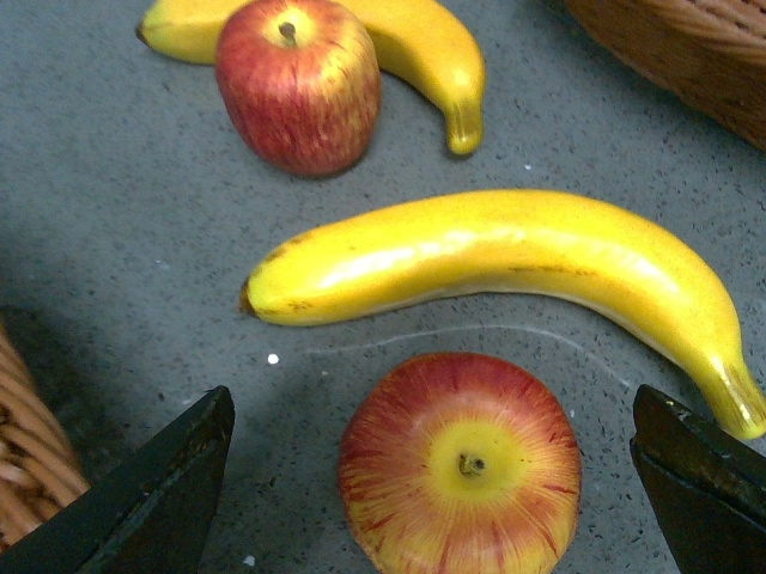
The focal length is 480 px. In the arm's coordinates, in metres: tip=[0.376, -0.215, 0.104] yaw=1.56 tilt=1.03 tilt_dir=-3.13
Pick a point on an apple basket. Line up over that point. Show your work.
Apple basket: at (41, 478)
Spot straight below the gripper: (417, 423)
Error right in the picture: about -0.090 m
Error up in the picture: about -0.016 m
Picture right, in the arm's axes = (cos(yaw), sin(yaw)) = (cos(1.56), sin(1.56)) = (0.011, 1.000)
Picture up, in the arm's axes = (-sin(yaw), cos(yaw)) = (-1.000, 0.011)
Move = error right * picture right + error up * picture up = -0.090 * (0.011, 1.000) + (-0.016) * (-1.000, 0.011) = (0.015, -0.090) m
Target = tip + move = (0.376, -0.215) + (0.015, -0.090) = (0.391, -0.305) m
Distance to move = sqrt(0.015^2 + (-0.090)^2) = 0.091 m
Lined up before the move (within 0.02 m)? 0.091 >= 0.02, so no
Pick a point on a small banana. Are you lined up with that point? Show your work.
Small banana: at (581, 250)
Spot straight below the gripper: (417, 423)
Error right in the picture: about 0.063 m
Error up in the picture: about 0.070 m
Picture right, in the arm's axes = (cos(yaw), sin(yaw)) = (cos(1.56), sin(1.56)) = (0.011, 1.000)
Picture up, in the arm's axes = (-sin(yaw), cos(yaw)) = (-1.000, 0.011)
Move = error right * picture right + error up * picture up = 0.063 * (0.011, 1.000) + 0.070 * (-1.000, 0.011) = (-0.069, 0.064) m
Target = tip + move = (0.376, -0.215) + (-0.069, 0.064) = (0.307, -0.151) m
Distance to move = sqrt((-0.069)^2 + 0.064^2) = 0.094 m
Lined up (within 0.02 m)? 0.094 >= 0.02, so no
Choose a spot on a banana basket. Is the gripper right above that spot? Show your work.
Banana basket: at (700, 48)
Spot straight below the gripper: (417, 423)
Error right in the picture: about 0.119 m
Error up in the picture: about 0.153 m
Picture right, in the arm's axes = (cos(yaw), sin(yaw)) = (cos(1.56), sin(1.56)) = (0.011, 1.000)
Picture up, in the arm's axes = (-sin(yaw), cos(yaw)) = (-1.000, 0.011)
Move = error right * picture right + error up * picture up = 0.119 * (0.011, 1.000) + 0.153 * (-1.000, 0.011) = (-0.152, 0.121) m
Target = tip + move = (0.376, -0.215) + (-0.152, 0.121) = (0.224, -0.094) m
Distance to move = sqrt((-0.152)^2 + 0.121^2) = 0.194 m
Lined up (within 0.02 m)? 0.194 >= 0.02, so no
